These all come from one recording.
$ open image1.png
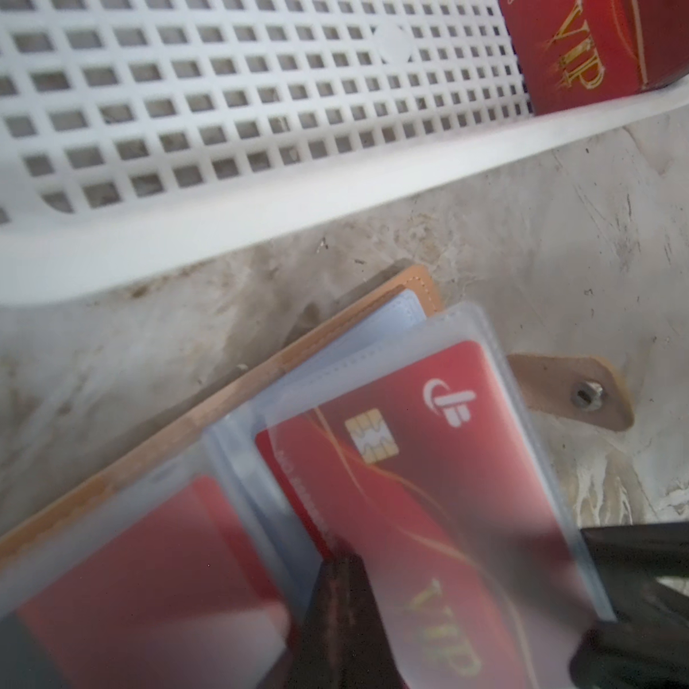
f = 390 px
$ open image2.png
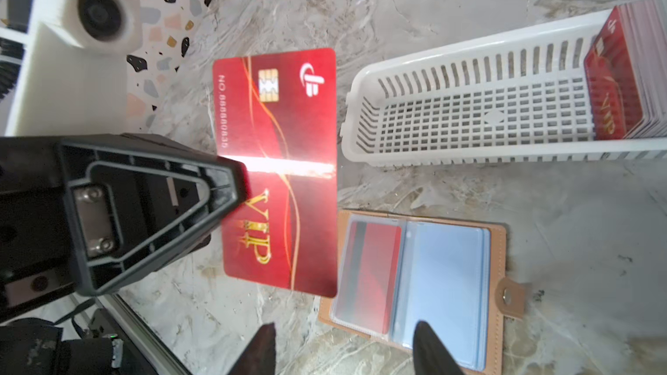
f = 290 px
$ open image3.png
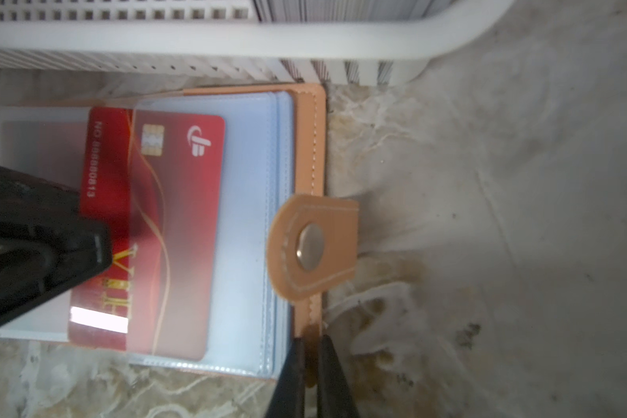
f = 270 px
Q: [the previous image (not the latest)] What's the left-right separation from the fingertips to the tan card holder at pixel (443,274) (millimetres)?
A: It comes to 80mm right.
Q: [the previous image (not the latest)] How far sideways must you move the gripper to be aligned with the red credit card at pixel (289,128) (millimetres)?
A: 22mm left, roughly.
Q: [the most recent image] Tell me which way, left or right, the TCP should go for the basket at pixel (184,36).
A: left
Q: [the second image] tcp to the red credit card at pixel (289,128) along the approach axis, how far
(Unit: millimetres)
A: The red credit card at pixel (289,128): 44mm.
